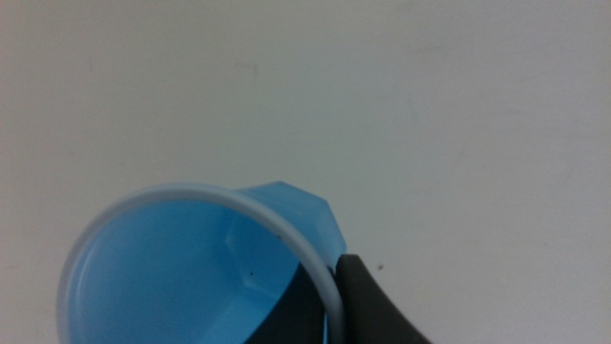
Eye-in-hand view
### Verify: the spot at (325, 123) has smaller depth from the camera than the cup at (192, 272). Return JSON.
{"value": false}

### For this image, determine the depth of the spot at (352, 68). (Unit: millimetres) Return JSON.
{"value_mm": 268}

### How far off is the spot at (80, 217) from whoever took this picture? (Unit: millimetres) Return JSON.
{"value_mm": 296}

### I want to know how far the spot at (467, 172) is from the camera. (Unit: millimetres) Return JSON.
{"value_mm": 261}

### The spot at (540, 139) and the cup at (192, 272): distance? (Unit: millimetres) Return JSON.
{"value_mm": 211}

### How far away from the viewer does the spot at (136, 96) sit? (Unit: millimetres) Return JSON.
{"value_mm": 288}

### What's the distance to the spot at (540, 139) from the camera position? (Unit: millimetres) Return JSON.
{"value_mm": 255}

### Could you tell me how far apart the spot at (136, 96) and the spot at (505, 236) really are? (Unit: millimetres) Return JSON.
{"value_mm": 250}

